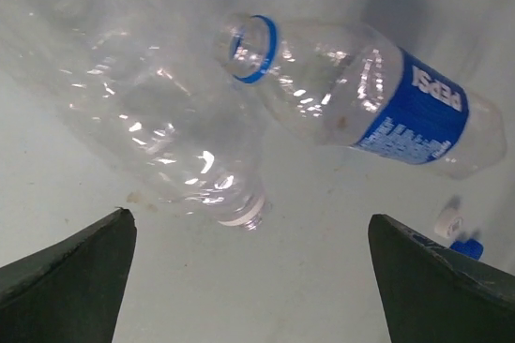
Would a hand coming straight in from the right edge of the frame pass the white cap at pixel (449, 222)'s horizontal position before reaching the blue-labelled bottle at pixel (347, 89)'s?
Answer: Yes.
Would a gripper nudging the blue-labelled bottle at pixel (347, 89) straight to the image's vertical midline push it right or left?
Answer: Left.
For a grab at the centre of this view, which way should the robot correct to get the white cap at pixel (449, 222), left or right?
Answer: Right.
